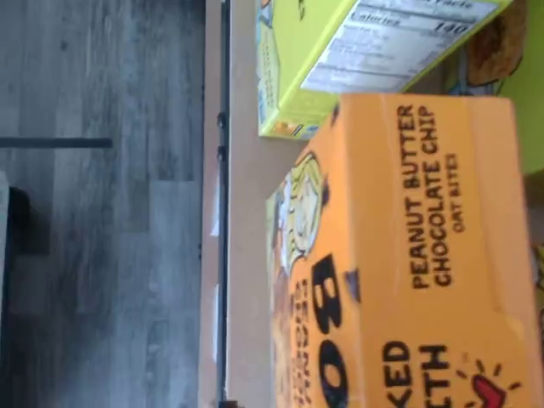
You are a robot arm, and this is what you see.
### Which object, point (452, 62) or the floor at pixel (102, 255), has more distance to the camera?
Looks like the floor at pixel (102, 255).

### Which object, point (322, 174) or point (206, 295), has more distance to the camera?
Looks like point (206, 295).

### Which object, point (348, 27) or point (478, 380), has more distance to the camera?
Looks like point (348, 27).

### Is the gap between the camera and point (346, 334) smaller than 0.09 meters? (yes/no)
no

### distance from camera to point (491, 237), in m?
That's 0.13 meters.

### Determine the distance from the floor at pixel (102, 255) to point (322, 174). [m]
My estimate is 0.87 meters.

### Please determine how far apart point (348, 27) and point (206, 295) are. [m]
Close to 0.78 meters.

